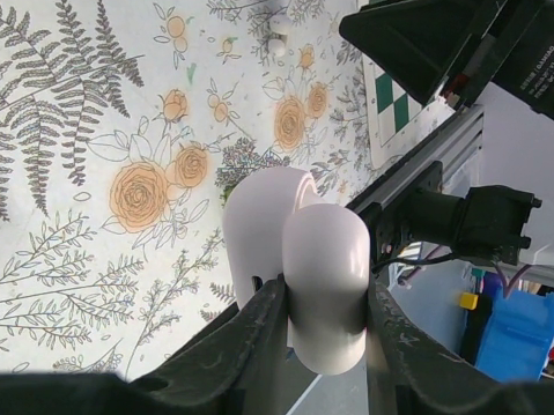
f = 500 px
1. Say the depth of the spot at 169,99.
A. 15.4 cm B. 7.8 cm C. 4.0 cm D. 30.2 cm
D. 30.2 cm
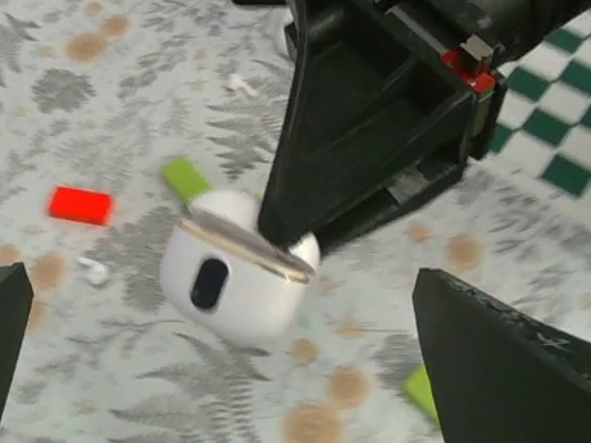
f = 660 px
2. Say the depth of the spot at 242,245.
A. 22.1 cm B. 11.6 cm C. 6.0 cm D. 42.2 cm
A. 22.1 cm
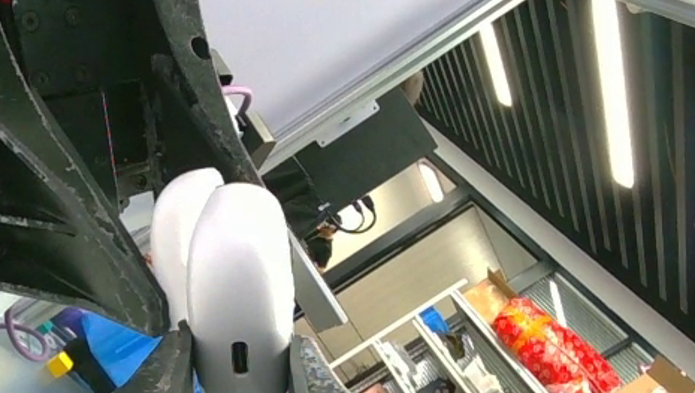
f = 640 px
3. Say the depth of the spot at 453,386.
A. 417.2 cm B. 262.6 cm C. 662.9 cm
A. 417.2 cm
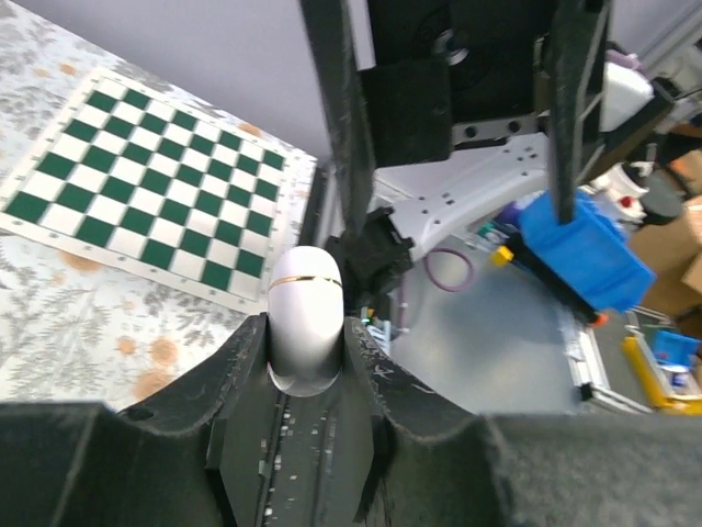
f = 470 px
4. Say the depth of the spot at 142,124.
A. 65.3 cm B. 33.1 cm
A. 65.3 cm
